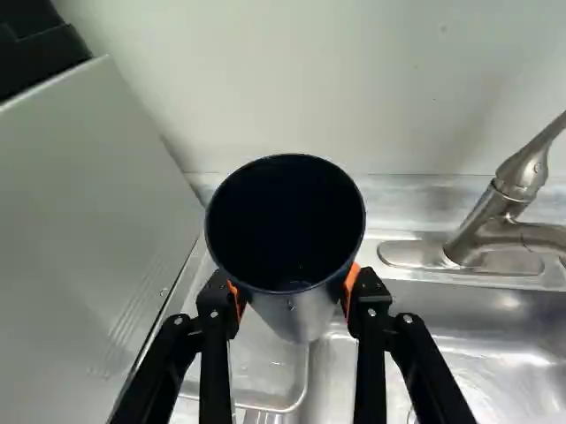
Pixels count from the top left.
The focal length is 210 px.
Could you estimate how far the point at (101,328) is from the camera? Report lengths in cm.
24.2 centimetres
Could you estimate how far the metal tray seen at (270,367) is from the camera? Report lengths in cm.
28.3 centimetres
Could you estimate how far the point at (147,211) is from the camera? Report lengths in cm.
30.1 centimetres
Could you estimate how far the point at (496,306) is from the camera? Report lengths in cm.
34.4 centimetres
